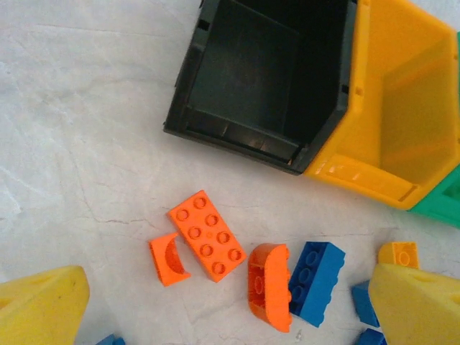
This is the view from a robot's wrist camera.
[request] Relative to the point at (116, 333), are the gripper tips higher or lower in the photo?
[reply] Higher.
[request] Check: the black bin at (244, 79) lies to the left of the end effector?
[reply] No.
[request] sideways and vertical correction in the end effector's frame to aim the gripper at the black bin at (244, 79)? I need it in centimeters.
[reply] 1.8 cm right / 3.5 cm up.
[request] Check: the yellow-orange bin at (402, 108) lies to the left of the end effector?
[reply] No.
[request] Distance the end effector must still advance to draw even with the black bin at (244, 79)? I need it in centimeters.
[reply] 21.5 cm.
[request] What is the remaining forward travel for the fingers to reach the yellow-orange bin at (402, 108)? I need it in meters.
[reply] 0.231 m.
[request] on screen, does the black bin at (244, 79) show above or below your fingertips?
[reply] Above.
